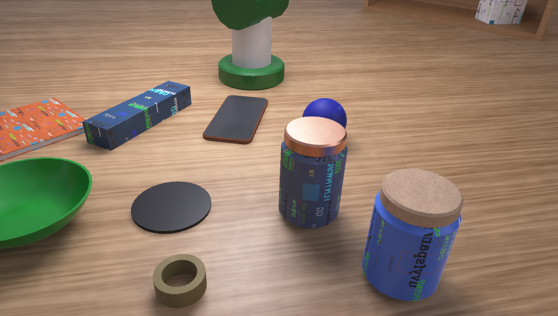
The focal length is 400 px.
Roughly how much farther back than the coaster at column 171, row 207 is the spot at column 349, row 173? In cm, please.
7.9 centimeters
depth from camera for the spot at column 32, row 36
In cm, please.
101.3 centimeters
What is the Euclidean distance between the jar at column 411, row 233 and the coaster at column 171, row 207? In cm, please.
27.2 centimeters
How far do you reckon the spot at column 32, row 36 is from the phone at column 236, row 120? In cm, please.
70.0 centimeters
